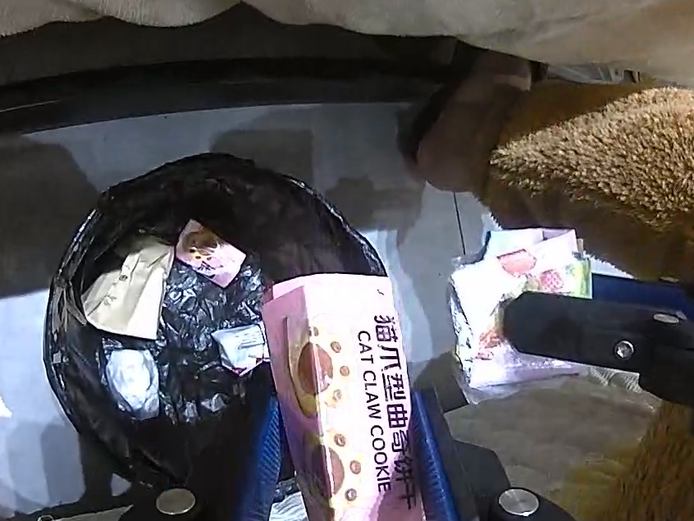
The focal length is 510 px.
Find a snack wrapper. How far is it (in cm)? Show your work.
Location: (331, 326)
Edge pixels: (285, 425), (410, 400)
Span in the image = √((410 - 285)² + (425 - 400)²) = 127 px
Actual span ≈ 2.9 cm
Distance = focal length × actual span / span in the image = 510 × 2.9 / 127 = 11.6 cm
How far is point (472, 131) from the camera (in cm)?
43.1
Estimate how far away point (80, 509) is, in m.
0.41
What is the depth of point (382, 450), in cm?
10.4
